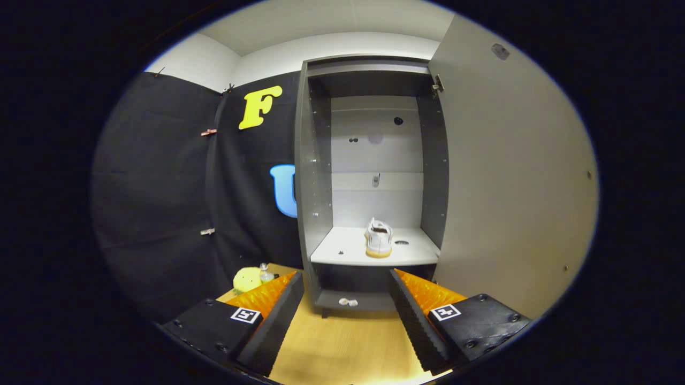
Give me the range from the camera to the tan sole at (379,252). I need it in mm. 410 millimeters
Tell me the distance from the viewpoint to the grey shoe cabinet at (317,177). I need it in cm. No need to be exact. 49 centimeters
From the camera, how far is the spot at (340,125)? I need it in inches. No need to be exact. 25 inches
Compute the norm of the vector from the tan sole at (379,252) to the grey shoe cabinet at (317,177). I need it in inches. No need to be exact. 11 inches
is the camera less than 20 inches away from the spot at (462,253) yes
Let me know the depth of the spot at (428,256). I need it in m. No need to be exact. 0.40 meters
